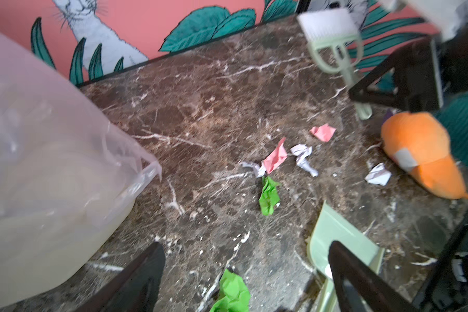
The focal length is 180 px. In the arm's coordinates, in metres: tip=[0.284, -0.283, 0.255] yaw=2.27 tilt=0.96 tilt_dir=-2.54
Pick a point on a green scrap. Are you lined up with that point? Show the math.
Green scrap: pixel (233, 301)
Going straight down, the gripper lands at: (224, 251)
Offset right in the image ≈ 0.015 m
Offset up in the image ≈ -0.064 m
Image right, in the arm's axes = (cos(yaw), sin(yaw)) = (cos(2.27), sin(2.27)) = (-0.644, 0.765)
Image up, in the arm's axes = (-sin(yaw), cos(yaw)) = (-0.765, -0.644)
Move = offset right × image right + offset up × image up = 0.015 × (-0.644, 0.765) + (-0.064) × (-0.765, -0.644) = (0.039, 0.053) m
Target = tip + move = (0.284, -0.283) + (0.039, 0.053) = (0.323, -0.230) m
Length of the move = √(0.039² + 0.053²) = 0.066 m
Lined up (within 0.02 m)? 0.066 ≥ 0.02, so no
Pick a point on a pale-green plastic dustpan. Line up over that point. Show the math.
Pale-green plastic dustpan: pixel (333, 228)
Going straight down, the gripper lands at: (224, 251)
Offset right in the image ≈ 0.211 m
Offset up in the image ≈ 0.036 m
Image right, in the arm's axes = (cos(yaw), sin(yaw)) = (cos(2.27), sin(2.27)) = (-0.644, 0.765)
Image up, in the arm's axes = (-sin(yaw), cos(yaw)) = (-0.765, -0.644)
Move = offset right × image right + offset up × image up = 0.211 × (-0.644, 0.765) + 0.036 × (-0.765, -0.644) = (-0.163, 0.138) m
Target = tip + move = (0.284, -0.283) + (-0.163, 0.138) = (0.121, -0.145) m
Length of the move = √((-0.163)² + 0.138²) = 0.214 m
Lined up before the move (within 0.02 m)? 0.214 ≥ 0.02, so no
